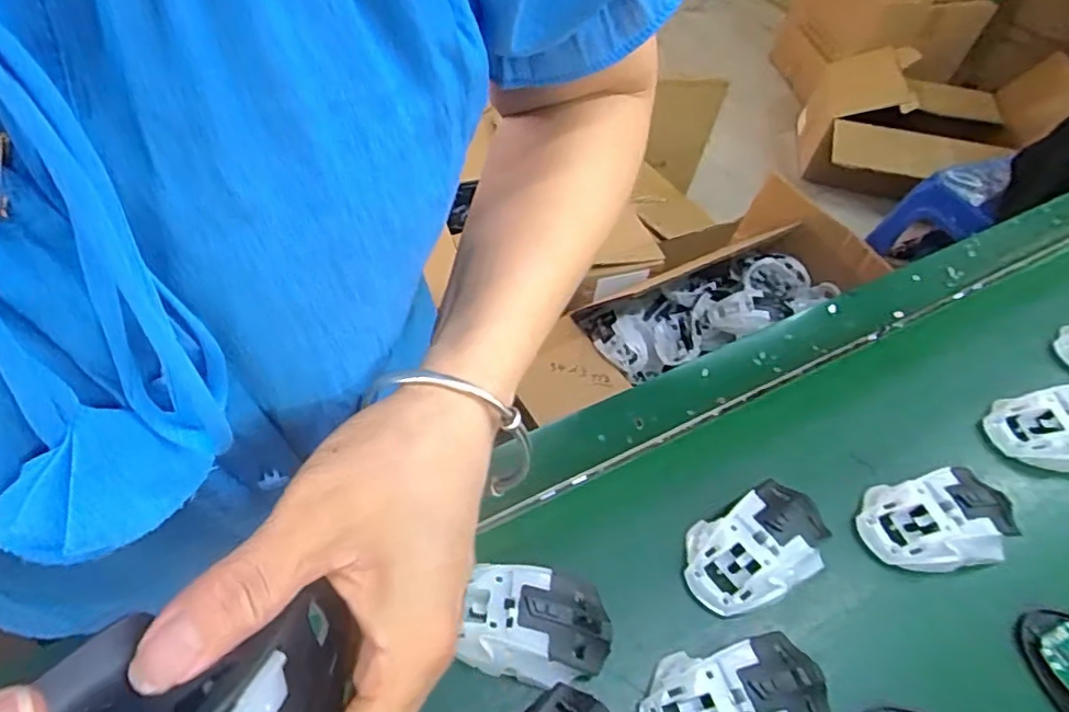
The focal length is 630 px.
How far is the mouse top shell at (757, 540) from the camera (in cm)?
44.2
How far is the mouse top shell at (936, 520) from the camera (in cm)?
45.6
